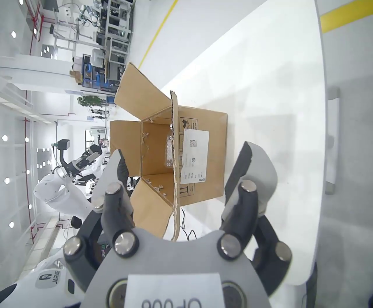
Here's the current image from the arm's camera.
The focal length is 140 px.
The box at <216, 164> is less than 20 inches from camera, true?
Yes
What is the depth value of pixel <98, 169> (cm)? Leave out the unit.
209.0
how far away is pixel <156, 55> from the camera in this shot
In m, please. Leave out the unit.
2.415
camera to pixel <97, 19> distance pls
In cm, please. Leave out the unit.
373.9
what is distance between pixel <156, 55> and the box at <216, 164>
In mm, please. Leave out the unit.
2697
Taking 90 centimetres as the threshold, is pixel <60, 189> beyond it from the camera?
No
